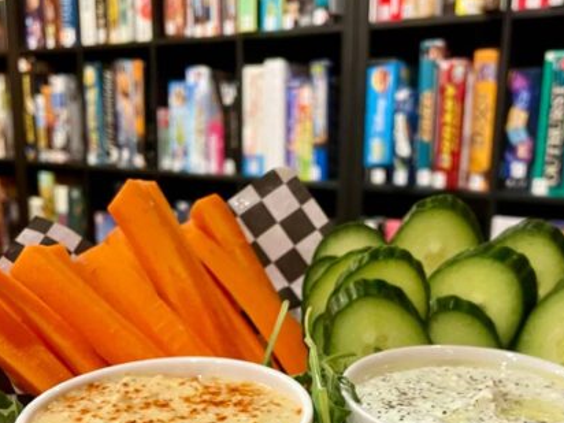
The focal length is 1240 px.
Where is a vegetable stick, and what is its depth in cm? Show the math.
Pixel: (169, 260)
Endpoints: (125, 182), (222, 353)
Span in pixels = √((222 - 125)² + (353 - 182)²) = 197 px
True span ≈ 7.5 cm
Depth = focal length × true span / span in pixels = 1240 × 7.5 / 197 = 47.2 cm
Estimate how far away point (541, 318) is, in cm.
46.0
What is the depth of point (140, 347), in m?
0.453
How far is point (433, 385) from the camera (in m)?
0.430
